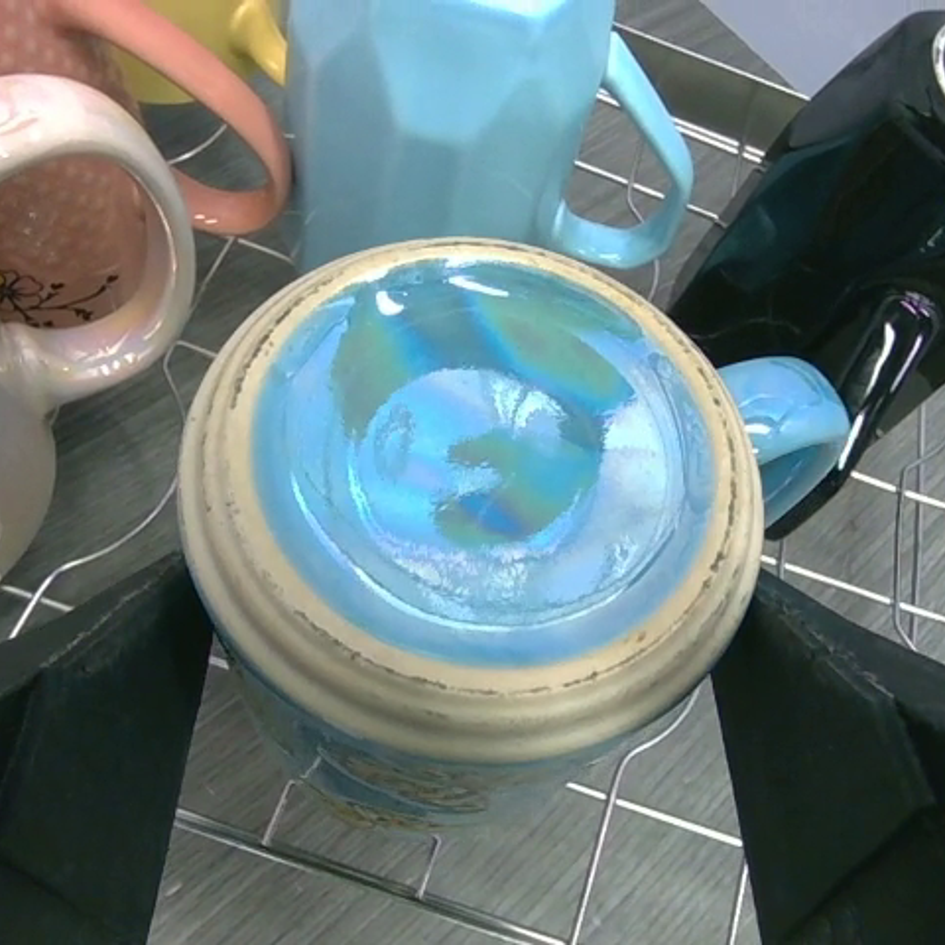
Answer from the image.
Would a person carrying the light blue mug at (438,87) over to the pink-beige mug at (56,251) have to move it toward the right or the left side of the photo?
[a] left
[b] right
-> a
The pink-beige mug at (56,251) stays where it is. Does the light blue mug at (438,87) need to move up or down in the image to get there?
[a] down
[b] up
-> a
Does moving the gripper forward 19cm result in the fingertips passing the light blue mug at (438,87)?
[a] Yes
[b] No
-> a
